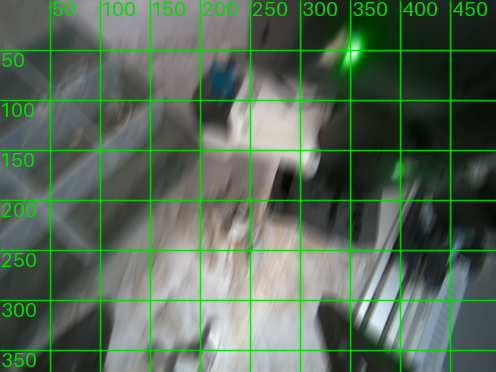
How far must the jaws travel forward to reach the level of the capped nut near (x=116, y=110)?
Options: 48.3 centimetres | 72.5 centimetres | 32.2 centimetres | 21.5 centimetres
21.5 centimetres
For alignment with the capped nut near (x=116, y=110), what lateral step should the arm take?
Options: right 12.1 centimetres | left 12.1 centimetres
left 12.1 centimetres
